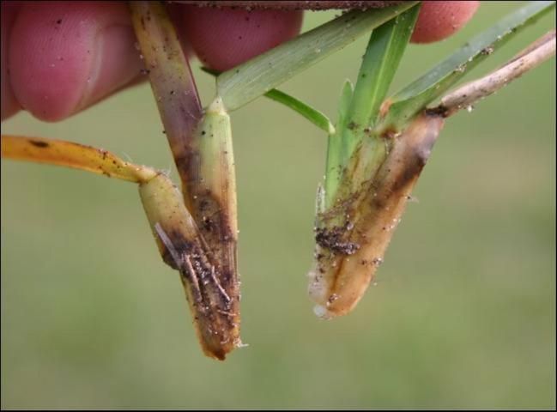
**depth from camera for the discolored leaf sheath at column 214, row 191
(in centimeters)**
Roughly 17.7 centimetres from the viewpoint.

